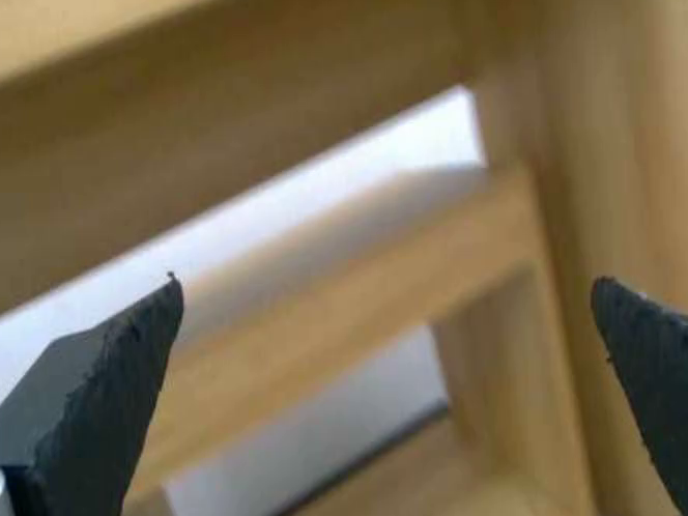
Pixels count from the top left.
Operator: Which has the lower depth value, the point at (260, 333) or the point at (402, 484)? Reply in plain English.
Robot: Of the point at (260, 333) and the point at (402, 484), the lower depth value goes to the point at (260, 333).
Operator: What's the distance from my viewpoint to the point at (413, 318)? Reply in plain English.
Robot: The camera sees the point at (413, 318) at a depth of 22.5 inches.
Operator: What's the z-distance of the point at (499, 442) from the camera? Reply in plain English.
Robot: As far as I can tell, the point at (499, 442) is 32.9 inches from the camera.
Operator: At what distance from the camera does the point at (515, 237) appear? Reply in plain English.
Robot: The distance between the camera and the point at (515, 237) comes out to 23.6 inches.
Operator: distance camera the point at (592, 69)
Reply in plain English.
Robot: The camera is separated from the point at (592, 69) by 22.7 inches.
